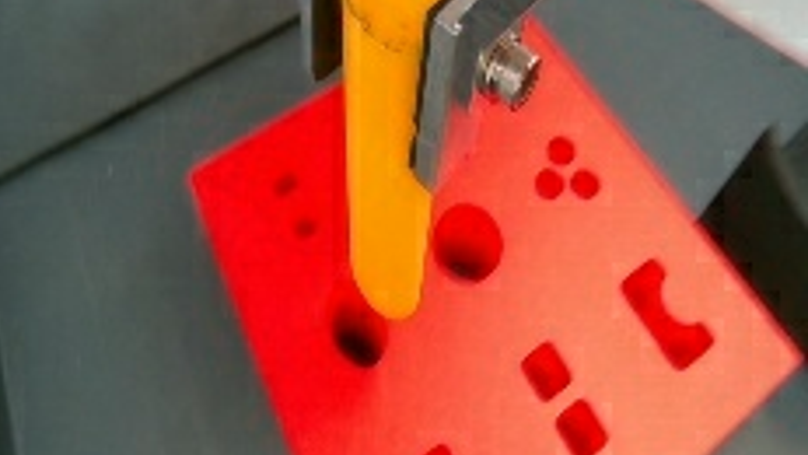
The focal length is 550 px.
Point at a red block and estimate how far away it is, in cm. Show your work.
Pixel: (575, 344)
Edge pixels: (282, 425), (714, 252)
Apparent size = √((714 - 282)² + (425 - 252)²) = 465 px
Actual size ≈ 23.3 cm
Distance = focal length · actual size / apparent size = 550 · 23.3 / 465 = 27.6 cm
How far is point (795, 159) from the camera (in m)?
0.354
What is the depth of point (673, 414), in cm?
25.2
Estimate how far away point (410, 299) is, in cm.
19.9
